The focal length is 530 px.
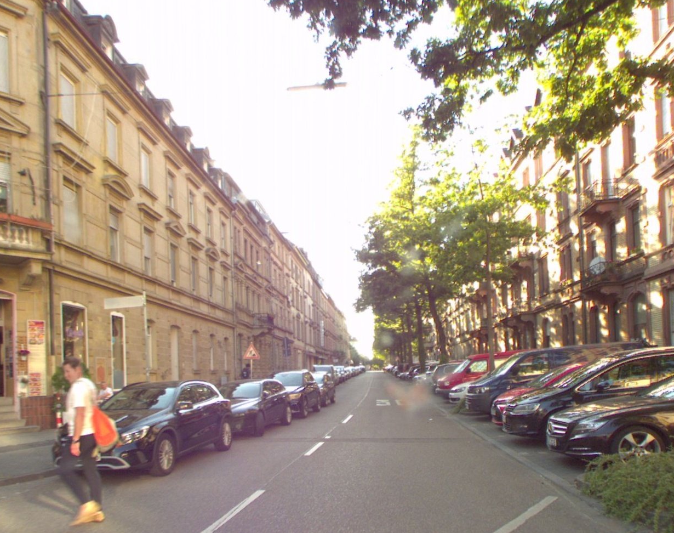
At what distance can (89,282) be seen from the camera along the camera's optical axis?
1692 cm

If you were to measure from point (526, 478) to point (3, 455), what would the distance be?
31.8ft

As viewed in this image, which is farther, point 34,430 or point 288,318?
point 288,318

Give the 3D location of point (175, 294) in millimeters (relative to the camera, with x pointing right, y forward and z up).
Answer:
(-7721, 24598, -1254)

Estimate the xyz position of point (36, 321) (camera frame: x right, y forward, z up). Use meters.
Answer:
(-8.41, 14.03, -1.44)

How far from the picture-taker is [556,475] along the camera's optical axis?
730cm

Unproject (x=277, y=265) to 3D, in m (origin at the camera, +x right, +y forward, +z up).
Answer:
(-5.92, 51.58, 0.03)

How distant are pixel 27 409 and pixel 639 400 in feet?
45.9

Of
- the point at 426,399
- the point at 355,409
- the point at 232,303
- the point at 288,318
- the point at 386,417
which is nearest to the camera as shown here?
the point at 386,417

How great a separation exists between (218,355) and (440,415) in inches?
660

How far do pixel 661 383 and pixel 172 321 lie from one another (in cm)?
1974

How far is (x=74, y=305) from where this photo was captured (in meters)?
16.0

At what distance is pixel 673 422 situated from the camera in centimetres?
744

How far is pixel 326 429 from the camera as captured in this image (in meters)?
13.6

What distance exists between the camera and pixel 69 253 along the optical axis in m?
16.1

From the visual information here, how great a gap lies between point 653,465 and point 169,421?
6537 millimetres

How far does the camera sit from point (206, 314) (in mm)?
28748

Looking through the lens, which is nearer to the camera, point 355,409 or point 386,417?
point 386,417

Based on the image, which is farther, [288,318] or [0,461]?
[288,318]

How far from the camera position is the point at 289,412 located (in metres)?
15.5

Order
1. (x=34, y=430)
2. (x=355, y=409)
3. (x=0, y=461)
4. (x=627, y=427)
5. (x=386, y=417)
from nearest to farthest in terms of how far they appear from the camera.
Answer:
1. (x=627, y=427)
2. (x=0, y=461)
3. (x=34, y=430)
4. (x=386, y=417)
5. (x=355, y=409)

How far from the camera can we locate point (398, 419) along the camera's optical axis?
16.4 m

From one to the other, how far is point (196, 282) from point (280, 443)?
60.4 ft
